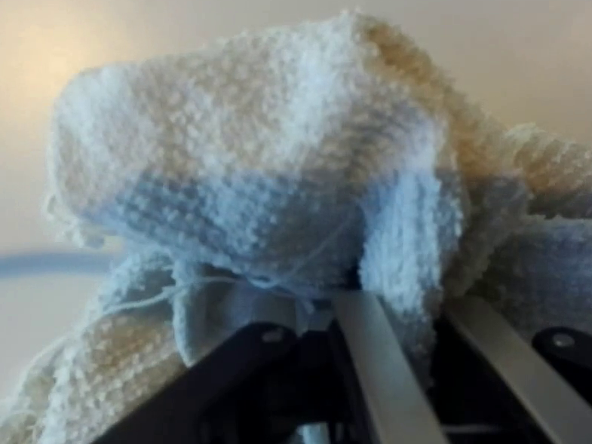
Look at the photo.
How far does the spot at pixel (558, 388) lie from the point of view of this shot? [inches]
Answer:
3.9 in
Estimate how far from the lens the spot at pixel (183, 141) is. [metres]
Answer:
0.121 m
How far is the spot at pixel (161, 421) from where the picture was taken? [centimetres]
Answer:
9.0 cm
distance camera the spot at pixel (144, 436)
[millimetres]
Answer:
87 mm
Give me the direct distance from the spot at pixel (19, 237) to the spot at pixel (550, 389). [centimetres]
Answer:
14.1 cm
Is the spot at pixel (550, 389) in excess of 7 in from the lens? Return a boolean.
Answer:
false
